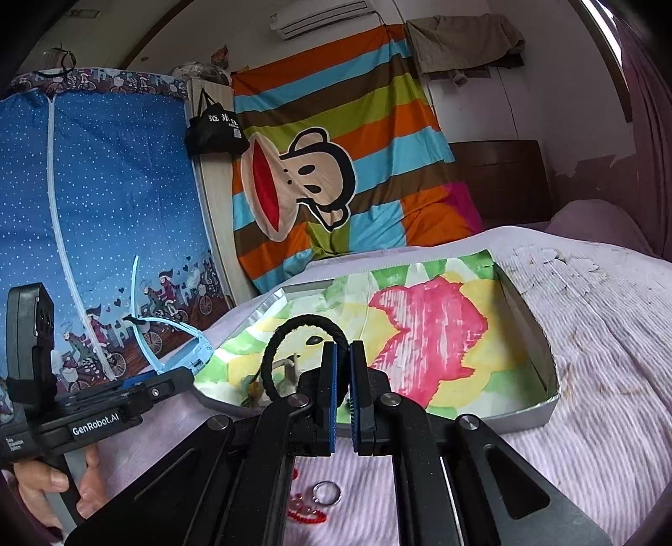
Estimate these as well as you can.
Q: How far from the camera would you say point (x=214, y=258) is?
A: 48.2 inches
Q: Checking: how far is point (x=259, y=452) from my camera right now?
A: 2.1 inches
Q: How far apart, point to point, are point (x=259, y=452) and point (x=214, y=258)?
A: 52.6 inches
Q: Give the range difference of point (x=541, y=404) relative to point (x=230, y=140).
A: -39.1 inches
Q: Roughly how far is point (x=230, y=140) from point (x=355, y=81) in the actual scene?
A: 33.3 inches
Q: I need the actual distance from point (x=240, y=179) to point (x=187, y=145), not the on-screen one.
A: 15.7 inches
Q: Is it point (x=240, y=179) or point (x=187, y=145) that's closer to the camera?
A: point (x=187, y=145)
